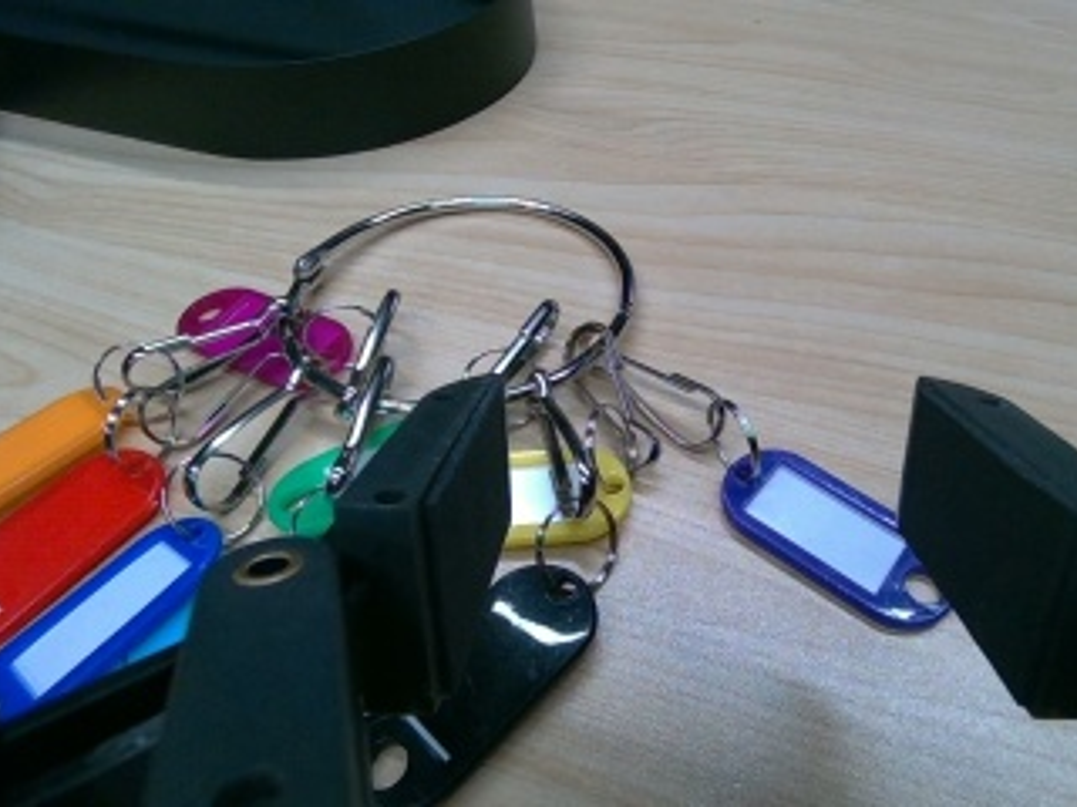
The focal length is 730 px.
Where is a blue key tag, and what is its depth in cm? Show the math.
Position in the image: (795, 512)
Endpoints: (731, 465), (948, 612)
Span in pixels = sqrt((948 - 731)**2 + (612 - 465)**2) = 262 px
True span ~ 4.8 cm
Depth = focal length * true span / span in pixels = 730 * 4.8 / 262 = 13.4 cm
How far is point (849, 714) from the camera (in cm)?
12.1
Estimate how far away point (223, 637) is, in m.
0.06
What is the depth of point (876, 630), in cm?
13.0
